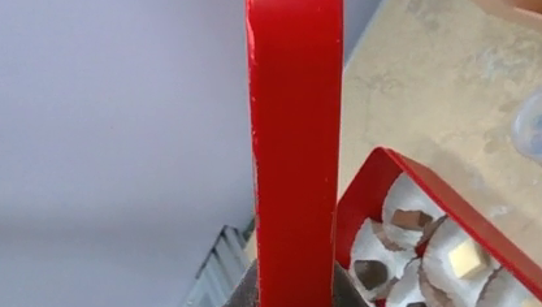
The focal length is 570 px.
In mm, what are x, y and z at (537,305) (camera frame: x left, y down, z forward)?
(-190, 108, 384)

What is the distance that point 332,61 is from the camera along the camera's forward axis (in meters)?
0.069

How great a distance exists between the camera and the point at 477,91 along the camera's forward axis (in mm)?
531

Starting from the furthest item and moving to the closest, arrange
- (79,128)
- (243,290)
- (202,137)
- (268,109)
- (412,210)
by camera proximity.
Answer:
1. (202,137)
2. (79,128)
3. (412,210)
4. (243,290)
5. (268,109)

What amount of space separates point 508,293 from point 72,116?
535 millimetres

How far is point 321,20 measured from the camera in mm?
67

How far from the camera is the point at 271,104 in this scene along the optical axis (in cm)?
7.2

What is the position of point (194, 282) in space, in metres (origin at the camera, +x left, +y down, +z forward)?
(0.118, 0.200, 0.864)

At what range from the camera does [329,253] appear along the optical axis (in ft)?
0.273

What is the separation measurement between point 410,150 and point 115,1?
0.373m

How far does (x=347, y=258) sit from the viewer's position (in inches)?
22.83

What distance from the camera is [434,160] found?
21.47 inches

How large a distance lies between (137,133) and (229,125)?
12.2 centimetres

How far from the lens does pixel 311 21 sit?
6.7cm

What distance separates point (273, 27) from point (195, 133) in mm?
706

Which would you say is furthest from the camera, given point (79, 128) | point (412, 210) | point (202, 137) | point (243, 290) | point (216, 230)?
point (216, 230)

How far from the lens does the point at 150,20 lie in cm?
69.2

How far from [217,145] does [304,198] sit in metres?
0.709

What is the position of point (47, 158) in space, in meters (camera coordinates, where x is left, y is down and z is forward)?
(0.275, 0.007, 0.714)

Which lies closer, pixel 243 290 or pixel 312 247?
pixel 312 247

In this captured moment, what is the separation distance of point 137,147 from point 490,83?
1.454 ft

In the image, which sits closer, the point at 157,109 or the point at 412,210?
the point at 412,210

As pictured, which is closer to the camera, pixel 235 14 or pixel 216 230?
pixel 235 14
